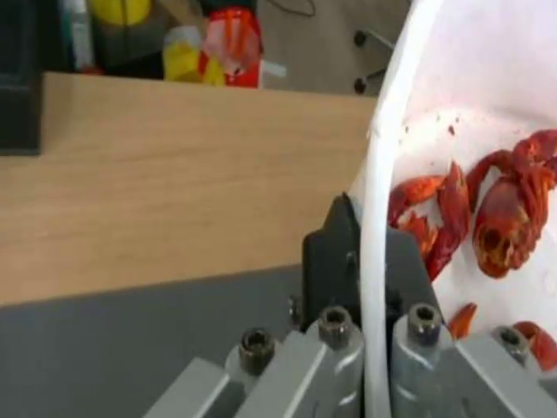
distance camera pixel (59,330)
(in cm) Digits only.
44.0

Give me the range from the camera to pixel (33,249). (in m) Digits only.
0.474

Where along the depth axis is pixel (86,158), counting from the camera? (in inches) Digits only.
21.6

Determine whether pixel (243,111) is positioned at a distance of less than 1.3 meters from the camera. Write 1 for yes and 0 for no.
1

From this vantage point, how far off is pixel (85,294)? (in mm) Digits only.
465

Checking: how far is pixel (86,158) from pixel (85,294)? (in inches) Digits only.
6.0

